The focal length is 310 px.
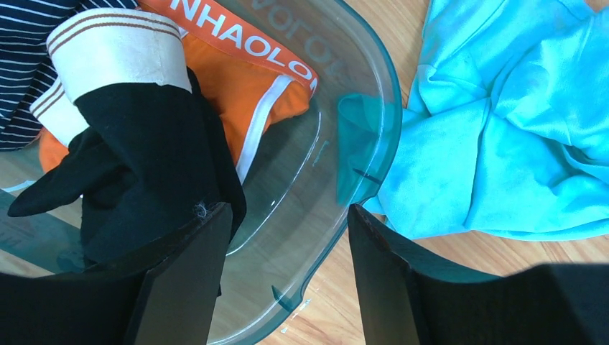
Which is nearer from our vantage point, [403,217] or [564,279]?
[564,279]

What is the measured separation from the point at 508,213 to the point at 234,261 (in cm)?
24.2

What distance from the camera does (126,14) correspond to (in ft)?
0.47

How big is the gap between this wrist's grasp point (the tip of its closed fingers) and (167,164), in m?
0.06

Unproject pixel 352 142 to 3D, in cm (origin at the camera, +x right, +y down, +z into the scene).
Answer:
(4.3, -2.3, 25.7)

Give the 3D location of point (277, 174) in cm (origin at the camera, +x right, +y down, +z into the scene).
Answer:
(-2.1, 0.3, 27.4)

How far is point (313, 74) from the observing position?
244 mm

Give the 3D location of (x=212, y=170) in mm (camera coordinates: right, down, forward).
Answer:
(-51, 0, 177)

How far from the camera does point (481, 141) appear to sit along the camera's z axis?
0.856ft

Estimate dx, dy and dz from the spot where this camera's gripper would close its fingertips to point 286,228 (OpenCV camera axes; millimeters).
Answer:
(-7, 33, 131)

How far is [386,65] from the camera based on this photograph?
188mm

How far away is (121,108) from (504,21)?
0.31 meters

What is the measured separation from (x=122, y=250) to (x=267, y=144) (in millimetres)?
139

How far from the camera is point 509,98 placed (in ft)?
0.77

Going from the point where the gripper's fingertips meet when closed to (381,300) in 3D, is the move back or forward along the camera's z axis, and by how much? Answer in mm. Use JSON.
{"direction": "back", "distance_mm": 64}

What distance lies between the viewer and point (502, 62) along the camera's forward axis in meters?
0.27

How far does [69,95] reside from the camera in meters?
0.16

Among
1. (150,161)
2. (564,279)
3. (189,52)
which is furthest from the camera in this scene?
(189,52)

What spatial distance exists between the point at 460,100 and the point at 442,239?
13.4cm

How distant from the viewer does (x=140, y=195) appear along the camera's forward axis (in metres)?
0.15

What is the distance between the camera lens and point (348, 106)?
25.5cm

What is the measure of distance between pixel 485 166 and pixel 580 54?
0.11 metres

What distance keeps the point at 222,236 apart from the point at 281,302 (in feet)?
0.31

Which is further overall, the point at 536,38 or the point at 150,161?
the point at 536,38

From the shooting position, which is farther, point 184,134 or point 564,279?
point 184,134

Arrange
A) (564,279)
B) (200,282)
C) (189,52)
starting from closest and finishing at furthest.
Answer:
(564,279), (200,282), (189,52)

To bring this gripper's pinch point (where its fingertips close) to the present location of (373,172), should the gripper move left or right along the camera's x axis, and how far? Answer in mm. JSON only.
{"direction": "right", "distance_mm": 52}
